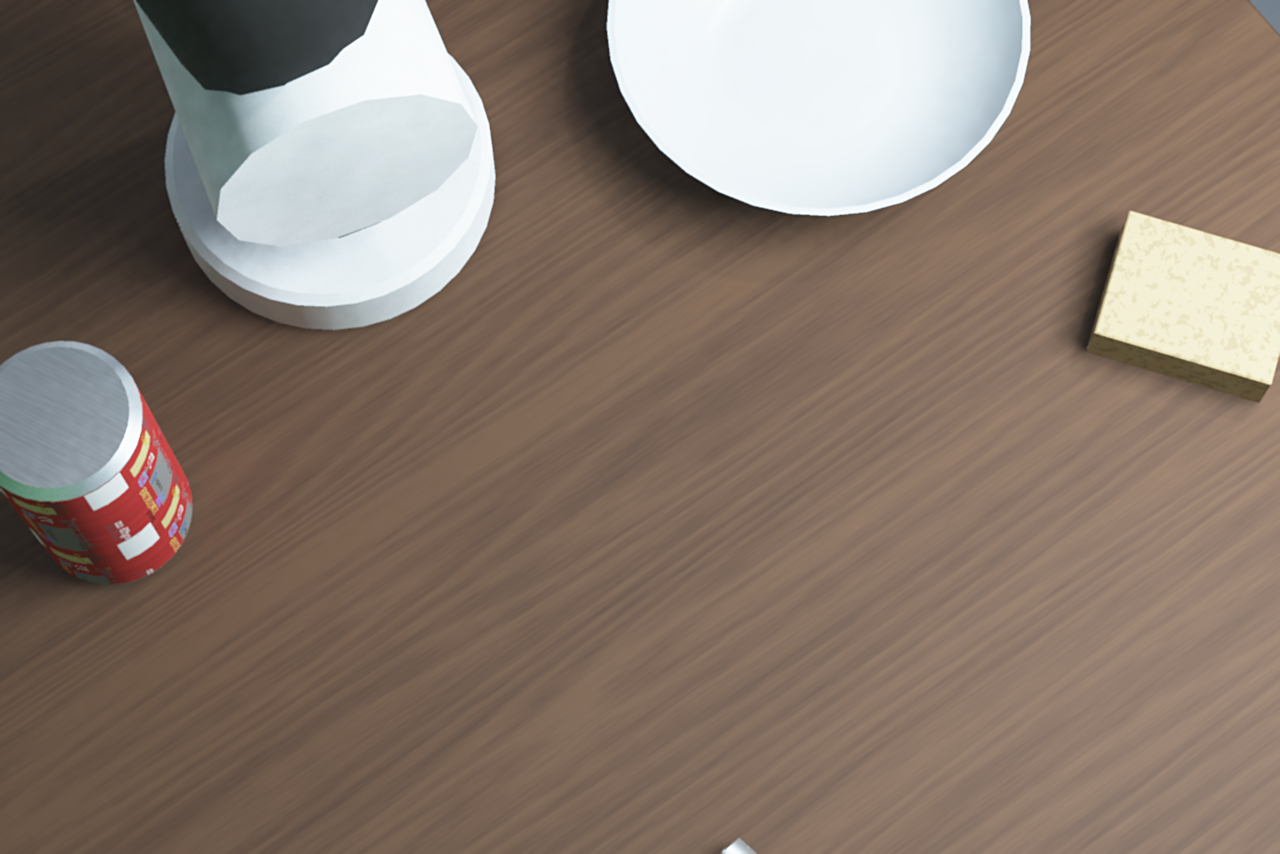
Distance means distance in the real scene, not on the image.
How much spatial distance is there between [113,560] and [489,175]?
0.23 meters

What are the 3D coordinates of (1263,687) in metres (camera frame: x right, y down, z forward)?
(0.261, 0.109, 1.068)

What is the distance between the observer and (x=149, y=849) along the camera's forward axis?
1047mm

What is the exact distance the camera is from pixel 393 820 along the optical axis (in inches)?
41.37

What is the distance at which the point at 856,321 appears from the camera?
3.690 feet

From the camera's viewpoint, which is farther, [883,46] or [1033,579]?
[883,46]

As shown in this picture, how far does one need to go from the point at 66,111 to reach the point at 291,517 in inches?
8.83

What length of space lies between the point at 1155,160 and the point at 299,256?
15.20 inches

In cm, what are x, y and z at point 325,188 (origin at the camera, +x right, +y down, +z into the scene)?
(-12.5, -9.5, 101.4)

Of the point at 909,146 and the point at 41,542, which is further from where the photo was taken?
the point at 909,146

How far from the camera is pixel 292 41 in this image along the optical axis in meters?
0.94

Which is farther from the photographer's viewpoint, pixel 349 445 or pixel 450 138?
pixel 349 445

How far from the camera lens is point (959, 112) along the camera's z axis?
44.87 inches

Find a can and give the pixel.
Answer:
(89, 464)

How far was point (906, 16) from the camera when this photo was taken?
1.17 metres

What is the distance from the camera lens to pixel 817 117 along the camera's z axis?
115.4cm

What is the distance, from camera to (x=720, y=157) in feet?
3.73

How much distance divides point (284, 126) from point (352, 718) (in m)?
0.26
